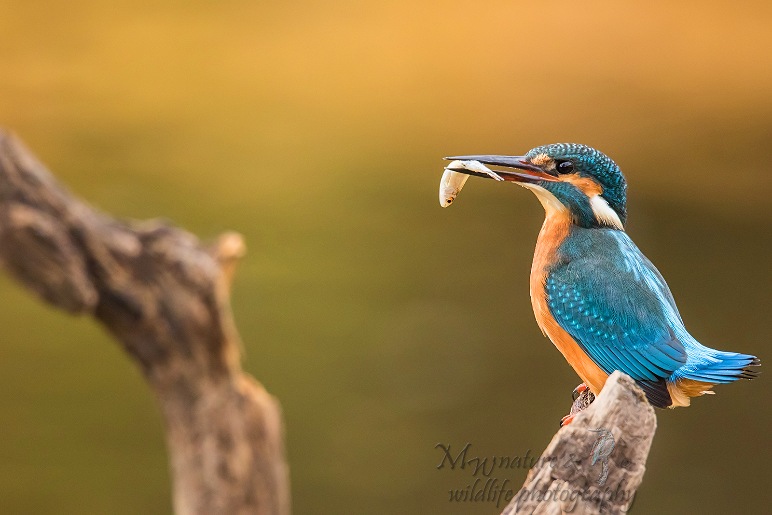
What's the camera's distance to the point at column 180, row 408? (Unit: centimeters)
29.1

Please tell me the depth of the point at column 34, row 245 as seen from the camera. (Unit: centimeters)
27.0

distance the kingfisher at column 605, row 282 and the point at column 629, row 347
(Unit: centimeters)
2.7

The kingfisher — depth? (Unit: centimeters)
37.3

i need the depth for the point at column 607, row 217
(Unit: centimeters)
39.2

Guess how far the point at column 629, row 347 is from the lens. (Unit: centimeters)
36.3

